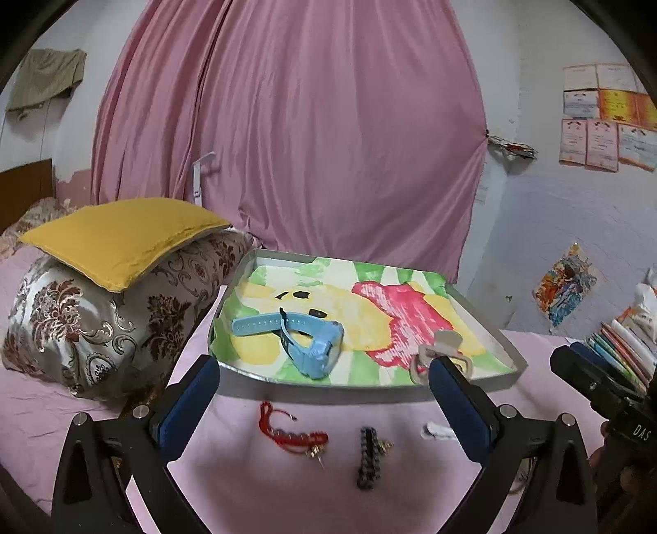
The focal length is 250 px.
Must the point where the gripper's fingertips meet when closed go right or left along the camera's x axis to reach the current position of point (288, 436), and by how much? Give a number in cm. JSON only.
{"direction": "left", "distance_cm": 2.5}

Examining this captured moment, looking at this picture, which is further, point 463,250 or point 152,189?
point 463,250

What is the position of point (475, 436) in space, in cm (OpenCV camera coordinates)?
(4.9, 4.8, 6.0)

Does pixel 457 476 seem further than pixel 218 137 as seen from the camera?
No

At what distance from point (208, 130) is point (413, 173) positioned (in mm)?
1118

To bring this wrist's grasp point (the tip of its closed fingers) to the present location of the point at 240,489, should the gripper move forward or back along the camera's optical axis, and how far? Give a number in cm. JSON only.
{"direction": "back", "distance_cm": 2.0}

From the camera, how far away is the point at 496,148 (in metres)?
1.103

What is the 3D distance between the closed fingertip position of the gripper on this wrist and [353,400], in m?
0.082

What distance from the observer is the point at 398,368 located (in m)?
0.244

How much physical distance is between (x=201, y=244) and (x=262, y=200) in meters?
0.655

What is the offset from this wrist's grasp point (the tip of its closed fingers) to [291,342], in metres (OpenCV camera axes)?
(-0.028, 0.012, 0.079)

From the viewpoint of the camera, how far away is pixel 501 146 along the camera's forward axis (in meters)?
1.054

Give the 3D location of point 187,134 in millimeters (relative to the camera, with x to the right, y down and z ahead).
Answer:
(-734, -815, 1024)

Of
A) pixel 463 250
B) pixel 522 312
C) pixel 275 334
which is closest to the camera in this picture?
pixel 275 334

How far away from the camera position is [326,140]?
109.9 cm

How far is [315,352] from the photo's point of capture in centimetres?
19.3

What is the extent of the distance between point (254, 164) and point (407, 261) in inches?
38.98

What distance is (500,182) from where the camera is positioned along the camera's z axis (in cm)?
120.3

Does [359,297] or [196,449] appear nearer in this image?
[196,449]

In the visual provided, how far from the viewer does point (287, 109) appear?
40.73 inches

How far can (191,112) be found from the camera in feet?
3.163

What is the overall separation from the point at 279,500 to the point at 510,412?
0.135 m

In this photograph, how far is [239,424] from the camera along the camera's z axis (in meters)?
0.156

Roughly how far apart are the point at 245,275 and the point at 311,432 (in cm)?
22.9

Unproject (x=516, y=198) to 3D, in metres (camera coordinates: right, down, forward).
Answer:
(1.147, -0.525, 1.117)

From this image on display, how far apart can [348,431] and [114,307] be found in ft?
1.491

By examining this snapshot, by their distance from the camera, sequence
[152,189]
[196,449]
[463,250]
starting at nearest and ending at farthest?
1. [196,449]
2. [152,189]
3. [463,250]
